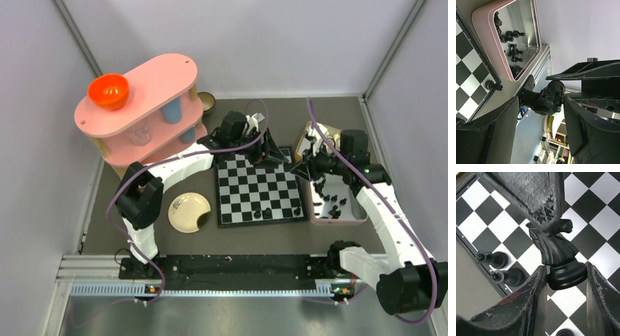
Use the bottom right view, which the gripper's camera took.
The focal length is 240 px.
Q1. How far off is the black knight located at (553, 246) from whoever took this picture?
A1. approx. 13.0 centimetres

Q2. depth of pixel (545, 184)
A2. approx. 11.4 centimetres

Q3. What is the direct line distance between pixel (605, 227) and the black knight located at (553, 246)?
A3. approx. 20.6 centimetres

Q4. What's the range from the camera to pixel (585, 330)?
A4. approx. 30.9 centimetres

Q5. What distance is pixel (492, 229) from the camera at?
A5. approx. 36.9 centimetres

